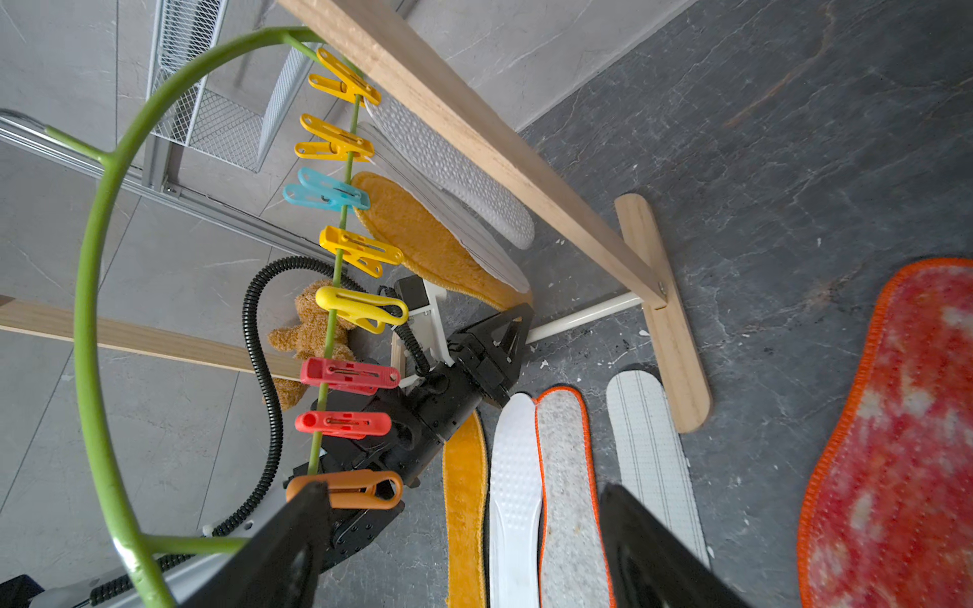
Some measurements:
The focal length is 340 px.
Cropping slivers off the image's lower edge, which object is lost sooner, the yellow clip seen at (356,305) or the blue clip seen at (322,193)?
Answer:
the yellow clip
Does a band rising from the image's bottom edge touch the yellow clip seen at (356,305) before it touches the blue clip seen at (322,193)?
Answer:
yes
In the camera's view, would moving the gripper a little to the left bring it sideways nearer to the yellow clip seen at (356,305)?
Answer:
yes
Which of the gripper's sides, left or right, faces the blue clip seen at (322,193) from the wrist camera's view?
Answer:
left
